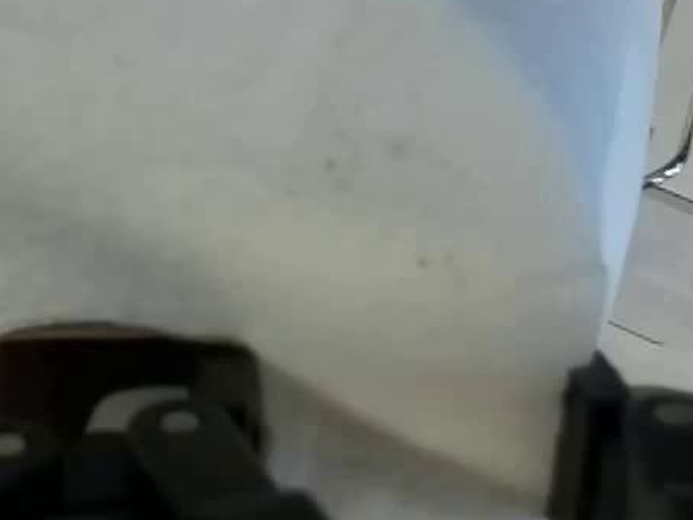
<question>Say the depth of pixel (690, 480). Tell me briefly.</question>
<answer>The depth of pixel (690, 480) is 124 mm.</answer>
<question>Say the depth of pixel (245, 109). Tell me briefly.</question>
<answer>The depth of pixel (245, 109) is 125 mm.</answer>
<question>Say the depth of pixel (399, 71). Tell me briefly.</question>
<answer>The depth of pixel (399, 71) is 124 mm.</answer>
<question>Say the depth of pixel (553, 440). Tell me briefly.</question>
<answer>The depth of pixel (553, 440) is 149 mm.</answer>
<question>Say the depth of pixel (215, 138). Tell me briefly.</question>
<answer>The depth of pixel (215, 138) is 126 mm.</answer>
